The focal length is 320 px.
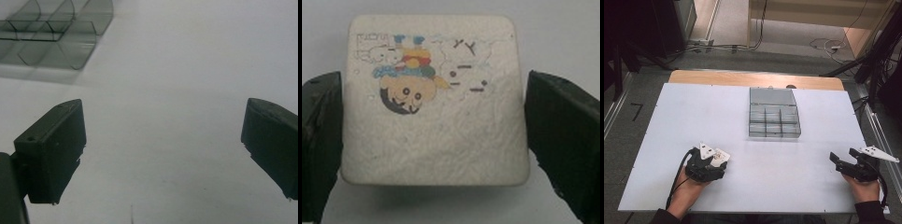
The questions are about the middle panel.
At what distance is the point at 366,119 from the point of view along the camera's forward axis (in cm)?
8.7

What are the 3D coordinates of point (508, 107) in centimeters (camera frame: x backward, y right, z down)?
(-9.4, 1.6, -0.1)

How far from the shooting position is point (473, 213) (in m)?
0.121

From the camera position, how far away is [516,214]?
0.124m

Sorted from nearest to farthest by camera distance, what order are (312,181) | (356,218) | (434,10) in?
(312,181)
(356,218)
(434,10)

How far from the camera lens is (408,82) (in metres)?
0.091

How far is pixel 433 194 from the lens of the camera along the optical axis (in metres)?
0.121

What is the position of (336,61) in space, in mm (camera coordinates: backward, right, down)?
(-134, -50, -22)

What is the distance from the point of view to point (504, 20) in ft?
0.334

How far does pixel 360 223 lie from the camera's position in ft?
0.374

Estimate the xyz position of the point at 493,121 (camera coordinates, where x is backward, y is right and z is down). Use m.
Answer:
(-0.093, 0.011, 0.002)

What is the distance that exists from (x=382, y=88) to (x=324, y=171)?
28 mm

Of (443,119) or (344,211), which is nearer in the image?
(443,119)

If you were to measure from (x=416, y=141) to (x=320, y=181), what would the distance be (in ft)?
0.090

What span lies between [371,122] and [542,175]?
0.073 meters

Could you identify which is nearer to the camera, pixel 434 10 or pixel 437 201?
pixel 437 201

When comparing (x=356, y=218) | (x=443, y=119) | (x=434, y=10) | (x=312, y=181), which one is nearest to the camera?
(x=312, y=181)

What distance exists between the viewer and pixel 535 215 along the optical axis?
125mm

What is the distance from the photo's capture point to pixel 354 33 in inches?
3.68

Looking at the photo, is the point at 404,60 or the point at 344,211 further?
the point at 344,211

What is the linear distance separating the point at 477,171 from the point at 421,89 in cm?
2.7
